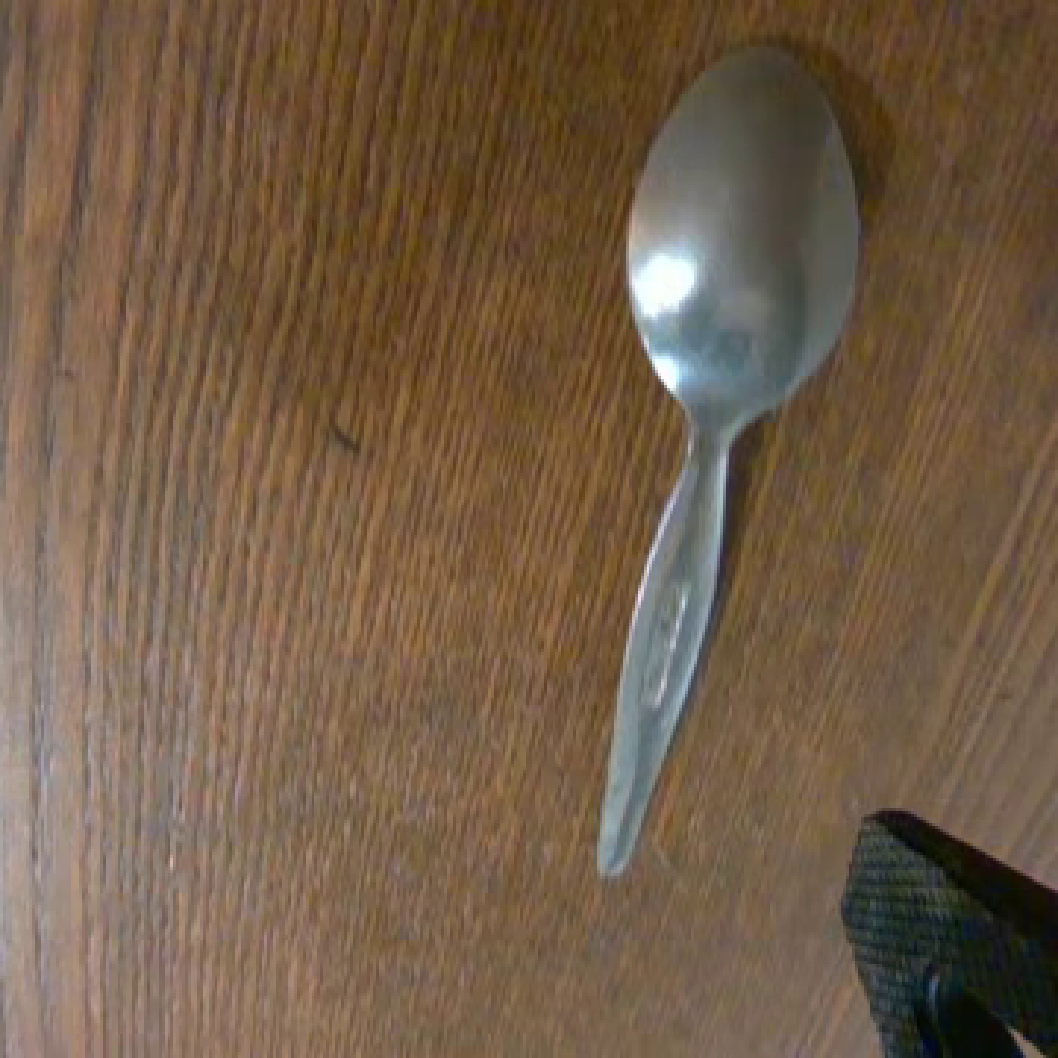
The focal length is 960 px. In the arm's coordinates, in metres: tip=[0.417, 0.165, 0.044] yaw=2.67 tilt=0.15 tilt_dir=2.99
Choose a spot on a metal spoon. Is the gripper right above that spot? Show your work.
Metal spoon: at (742, 218)
Spot straight below the gripper: (346, 610)
Gap right in the picture ≈ 0.050 m
Gap up in the picture ≈ 0.058 m
Picture right, in the arm's axes = (cos(yaw), sin(yaw)) = (cos(2.67), sin(2.67)) = (-0.891, 0.454)
Picture up, in the arm's axes = (-sin(yaw), cos(yaw)) = (-0.454, -0.891)
Move = gap right × picture right + gap up × picture up = 0.050 × (-0.891, 0.454) + 0.058 × (-0.454, -0.891) = (-0.071, -0.029) m
New position = tip + move = (0.417, 0.165) + (-0.071, -0.029) = (0.346, 0.136) m
Length of the move = √((-0.071)² + (-0.029)²) = 0.077 m
Lined up (within 0.02 m)? 0.077 ≥ 0.02, so no
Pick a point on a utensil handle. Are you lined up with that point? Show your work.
Utensil handle: at (671, 621)
Spot straight below the gripper: (346, 610)
Gap right in the picture ≈ 0.051 m
Gap up in the picture ≈ -0.003 m
Picture right, in the arm's axes = (cos(yaw), sin(yaw)) = (cos(2.67), sin(2.67)) = (-0.891, 0.454)
Picture up, in the arm's axes = (-sin(yaw), cos(yaw)) = (-0.454, -0.891)
Move = gap right × picture right + gap up × picture up = 0.051 × (-0.891, 0.454) + (-0.003) × (-0.454, -0.891) = (-0.044, 0.026) m
New position = tip + move = (0.417, 0.165) + (-0.044, 0.026) = (0.373, 0.191) m
Length of the move = √((-0.044)² + 0.026²) = 0.051 m
Lined up (within 0.02 m)? 0.051 ≥ 0.02, so no
